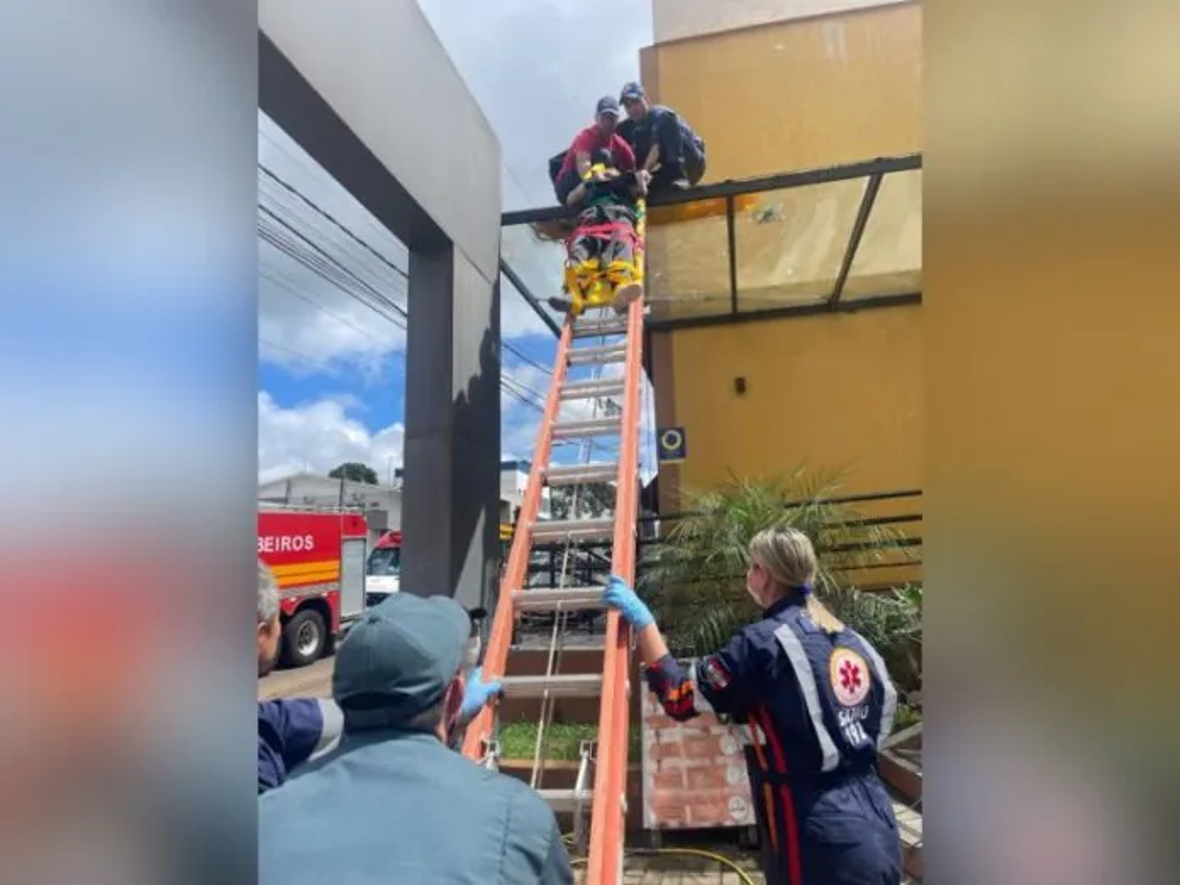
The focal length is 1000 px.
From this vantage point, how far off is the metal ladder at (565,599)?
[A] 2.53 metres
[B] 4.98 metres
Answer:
B
